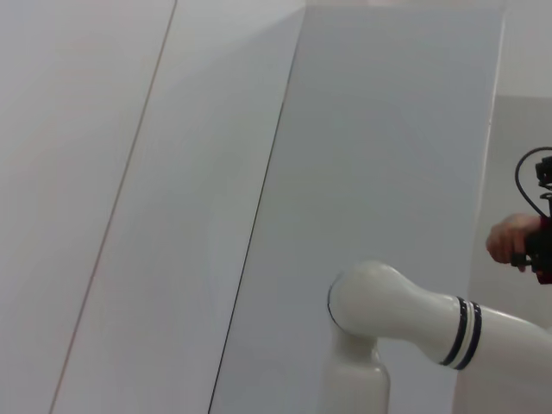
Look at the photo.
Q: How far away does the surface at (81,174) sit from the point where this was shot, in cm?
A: 57.9 centimeters
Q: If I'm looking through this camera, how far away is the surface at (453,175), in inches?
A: 36.9 inches
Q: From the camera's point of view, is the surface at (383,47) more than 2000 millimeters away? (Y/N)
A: N
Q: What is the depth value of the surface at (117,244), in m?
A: 0.648 meters
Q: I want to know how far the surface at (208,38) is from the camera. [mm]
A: 781 millimeters
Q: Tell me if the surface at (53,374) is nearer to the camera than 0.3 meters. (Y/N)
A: N
